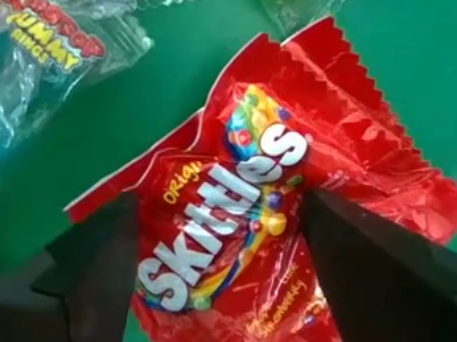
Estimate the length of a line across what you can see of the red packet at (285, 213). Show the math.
Actual span ≈ 8.1 cm
Opposite edges: (150, 336), (393, 117)
Span in the image = √((393 - 150)² + (336 - 117)²) = 327 px
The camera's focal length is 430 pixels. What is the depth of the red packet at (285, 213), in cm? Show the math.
Depth = focal length × actual span / span in the image = 430 × 8.1 / 327 = 10.7 cm
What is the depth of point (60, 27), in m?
0.089
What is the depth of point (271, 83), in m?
0.102
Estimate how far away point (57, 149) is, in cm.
10.4
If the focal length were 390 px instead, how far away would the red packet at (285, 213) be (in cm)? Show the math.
Depth = focal length × actual span / span in the image = 390 × 8.1 / 327 = 9.7 cm
